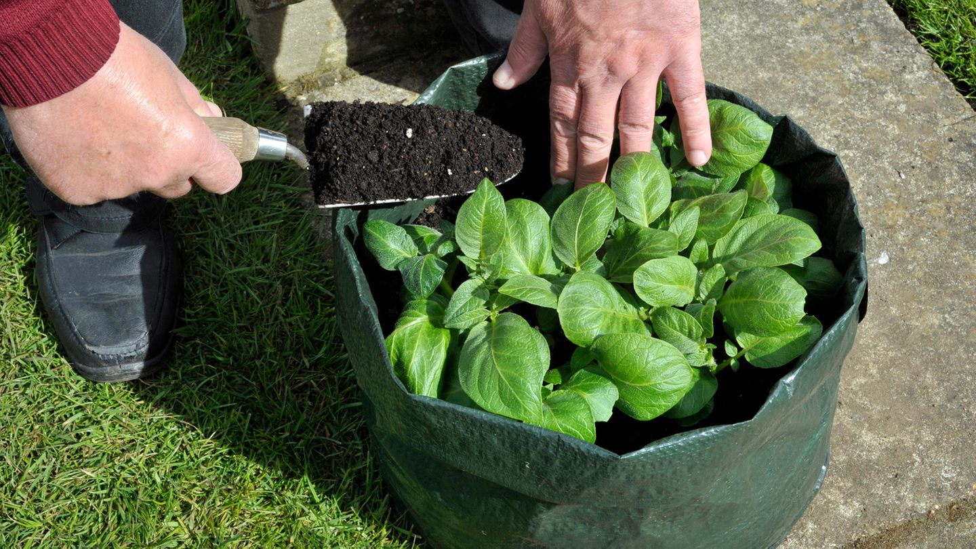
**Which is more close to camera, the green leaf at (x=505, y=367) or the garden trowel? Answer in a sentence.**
Between the garden trowel and the green leaf at (x=505, y=367), the nearer to the camera turns out to be the green leaf.

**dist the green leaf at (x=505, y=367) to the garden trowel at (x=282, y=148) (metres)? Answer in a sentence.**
A straight line from the green leaf at (x=505, y=367) to the garden trowel at (x=282, y=148) would be 0.30 meters long.

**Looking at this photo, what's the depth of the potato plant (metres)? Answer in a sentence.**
The potato plant is at a depth of 0.90 meters.

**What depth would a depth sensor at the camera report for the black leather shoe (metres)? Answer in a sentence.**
The black leather shoe lies at roughly 1.25 meters from the camera.

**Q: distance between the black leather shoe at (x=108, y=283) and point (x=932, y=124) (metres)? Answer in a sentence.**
Point (x=932, y=124) lies at a distance from the black leather shoe at (x=108, y=283) of about 0.87 meters.

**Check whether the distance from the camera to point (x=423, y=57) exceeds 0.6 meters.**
yes

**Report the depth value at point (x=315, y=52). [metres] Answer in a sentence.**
Looking through the camera, point (x=315, y=52) is about 1.36 meters away.

